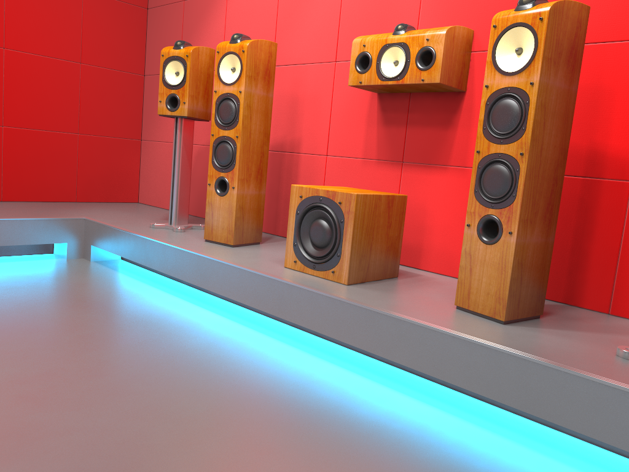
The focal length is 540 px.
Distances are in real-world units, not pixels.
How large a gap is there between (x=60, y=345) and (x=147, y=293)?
0.78 meters

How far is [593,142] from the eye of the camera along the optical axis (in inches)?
81.2

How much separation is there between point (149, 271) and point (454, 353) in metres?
2.04

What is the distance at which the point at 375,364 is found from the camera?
2.00 m

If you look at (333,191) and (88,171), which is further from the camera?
(88,171)

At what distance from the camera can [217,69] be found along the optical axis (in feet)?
8.88

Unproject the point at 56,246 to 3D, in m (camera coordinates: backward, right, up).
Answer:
(-3.35, -1.59, -0.07)

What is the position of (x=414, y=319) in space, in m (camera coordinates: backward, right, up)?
(-1.72, 0.32, -0.26)

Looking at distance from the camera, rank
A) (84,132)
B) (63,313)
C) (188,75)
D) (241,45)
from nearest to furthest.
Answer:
1. (63,313)
2. (241,45)
3. (188,75)
4. (84,132)

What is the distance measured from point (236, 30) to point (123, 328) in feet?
7.09

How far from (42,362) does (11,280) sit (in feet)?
3.73

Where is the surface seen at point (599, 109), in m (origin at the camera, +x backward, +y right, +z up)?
(-2.04, 1.07, 0.47)

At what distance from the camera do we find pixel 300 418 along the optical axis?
1.53 metres

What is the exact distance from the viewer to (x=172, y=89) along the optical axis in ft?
9.89

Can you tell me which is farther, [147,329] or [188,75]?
[188,75]

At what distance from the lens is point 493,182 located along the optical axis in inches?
70.1

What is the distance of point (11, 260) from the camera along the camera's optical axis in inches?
122

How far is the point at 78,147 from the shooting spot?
3.99 m

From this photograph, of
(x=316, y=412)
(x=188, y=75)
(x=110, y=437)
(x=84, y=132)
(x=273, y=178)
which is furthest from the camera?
(x=84, y=132)

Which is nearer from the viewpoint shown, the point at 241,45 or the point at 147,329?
the point at 147,329

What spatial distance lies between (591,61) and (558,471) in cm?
149

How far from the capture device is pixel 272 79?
9.15 ft

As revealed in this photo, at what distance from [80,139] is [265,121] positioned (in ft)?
6.19
